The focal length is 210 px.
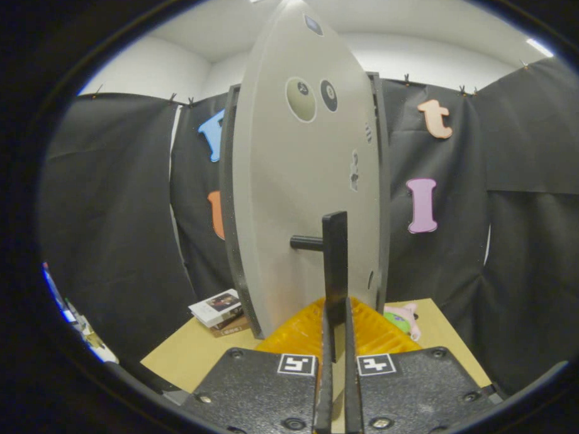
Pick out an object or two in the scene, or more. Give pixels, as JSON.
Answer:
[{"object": "dark bar handle", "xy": [335, 255]}, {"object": "light wooden table", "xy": [189, 356]}, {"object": "grey shoe cabinet door", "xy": [303, 199]}]

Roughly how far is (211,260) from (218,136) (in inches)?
32.48

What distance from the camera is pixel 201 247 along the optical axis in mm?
1128

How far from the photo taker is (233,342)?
65.6cm

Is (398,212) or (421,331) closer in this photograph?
(421,331)

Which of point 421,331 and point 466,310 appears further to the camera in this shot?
point 466,310

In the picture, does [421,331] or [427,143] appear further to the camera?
[427,143]

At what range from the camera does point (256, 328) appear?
54.5 centimetres

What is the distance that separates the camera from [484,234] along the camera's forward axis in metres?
0.806

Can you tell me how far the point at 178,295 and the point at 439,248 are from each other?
1.600 m

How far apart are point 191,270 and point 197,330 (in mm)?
527

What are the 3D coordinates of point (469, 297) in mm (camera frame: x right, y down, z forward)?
(1152, 620, 864)

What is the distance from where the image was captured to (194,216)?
1132 millimetres

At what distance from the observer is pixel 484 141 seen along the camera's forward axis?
2.354ft

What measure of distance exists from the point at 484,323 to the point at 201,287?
1846mm

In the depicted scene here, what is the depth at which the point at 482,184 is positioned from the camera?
78.5 cm

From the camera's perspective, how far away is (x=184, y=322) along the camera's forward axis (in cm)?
103.8

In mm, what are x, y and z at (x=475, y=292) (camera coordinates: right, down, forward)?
(1182, 576, 845)
